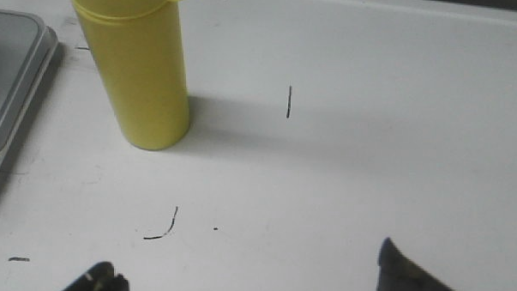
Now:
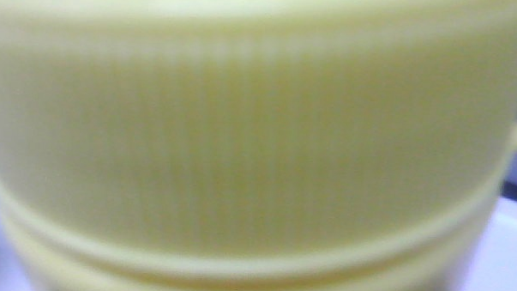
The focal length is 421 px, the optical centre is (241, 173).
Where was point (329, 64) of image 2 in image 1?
out of view
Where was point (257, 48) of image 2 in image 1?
out of view
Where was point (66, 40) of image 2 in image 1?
out of view
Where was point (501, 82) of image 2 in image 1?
out of view
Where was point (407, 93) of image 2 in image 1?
out of view
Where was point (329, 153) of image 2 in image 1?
out of view
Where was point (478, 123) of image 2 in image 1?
out of view
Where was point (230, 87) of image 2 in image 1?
out of view
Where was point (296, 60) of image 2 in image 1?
out of view
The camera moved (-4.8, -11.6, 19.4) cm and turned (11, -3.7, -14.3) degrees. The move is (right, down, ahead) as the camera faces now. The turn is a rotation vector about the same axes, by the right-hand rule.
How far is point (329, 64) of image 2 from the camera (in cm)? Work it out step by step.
Same point in image 1: out of view, so can't triangulate
Depth ≈ 14.6 cm
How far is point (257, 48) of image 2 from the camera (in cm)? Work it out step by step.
Same point in image 1: out of view, so can't triangulate
Depth ≈ 14.2 cm
